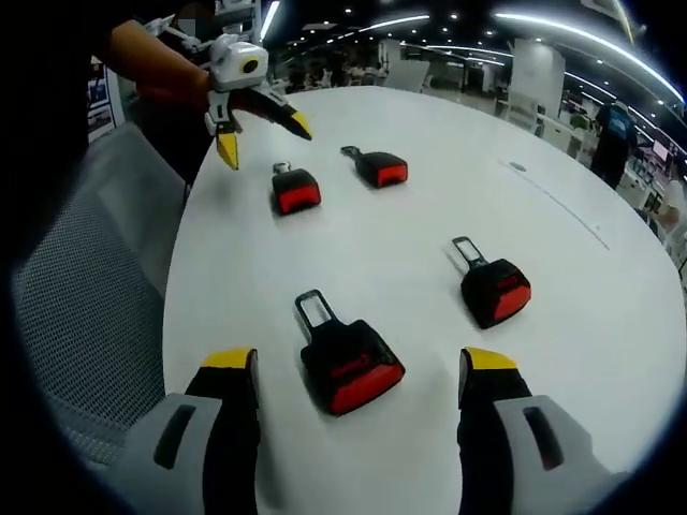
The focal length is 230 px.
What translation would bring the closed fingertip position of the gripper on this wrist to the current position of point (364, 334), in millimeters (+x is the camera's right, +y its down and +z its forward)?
(4, -14, 3)

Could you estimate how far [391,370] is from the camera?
115 millimetres

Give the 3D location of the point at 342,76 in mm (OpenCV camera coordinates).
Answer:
(-145, -3419, 3400)

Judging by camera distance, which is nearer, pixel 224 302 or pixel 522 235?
pixel 224 302

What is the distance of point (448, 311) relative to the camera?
16.9 cm

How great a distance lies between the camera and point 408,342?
15.2 centimetres

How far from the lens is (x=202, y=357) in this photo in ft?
0.455

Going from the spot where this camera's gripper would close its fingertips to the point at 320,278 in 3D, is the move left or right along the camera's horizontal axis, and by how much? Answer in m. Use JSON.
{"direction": "left", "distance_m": 0.030}

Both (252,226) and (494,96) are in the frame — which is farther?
(494,96)

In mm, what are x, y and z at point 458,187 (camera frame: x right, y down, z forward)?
(168, -103, 312)

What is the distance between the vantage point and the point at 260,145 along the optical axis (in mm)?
486

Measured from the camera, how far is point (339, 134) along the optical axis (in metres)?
0.495

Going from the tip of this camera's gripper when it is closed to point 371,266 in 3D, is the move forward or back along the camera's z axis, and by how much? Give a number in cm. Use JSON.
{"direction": "forward", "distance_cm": 7.9}

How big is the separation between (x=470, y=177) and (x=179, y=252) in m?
0.456

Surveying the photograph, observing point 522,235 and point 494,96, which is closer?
point 522,235

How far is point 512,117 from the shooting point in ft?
6.090

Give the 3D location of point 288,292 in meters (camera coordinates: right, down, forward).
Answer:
(-0.053, 0.033, 0.186)

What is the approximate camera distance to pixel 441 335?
0.506 feet

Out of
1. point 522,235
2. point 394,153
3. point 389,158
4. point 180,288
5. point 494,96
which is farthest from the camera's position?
point 494,96

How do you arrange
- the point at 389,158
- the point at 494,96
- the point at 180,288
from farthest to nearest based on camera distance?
the point at 494,96
the point at 389,158
the point at 180,288

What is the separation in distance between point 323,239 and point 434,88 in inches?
220.48

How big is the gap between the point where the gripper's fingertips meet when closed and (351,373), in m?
0.014

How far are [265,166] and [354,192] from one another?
201 millimetres

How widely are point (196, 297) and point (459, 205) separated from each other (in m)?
0.328

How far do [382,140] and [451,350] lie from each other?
1.491 ft

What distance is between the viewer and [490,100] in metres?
3.288

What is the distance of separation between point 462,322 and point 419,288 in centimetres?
4.8
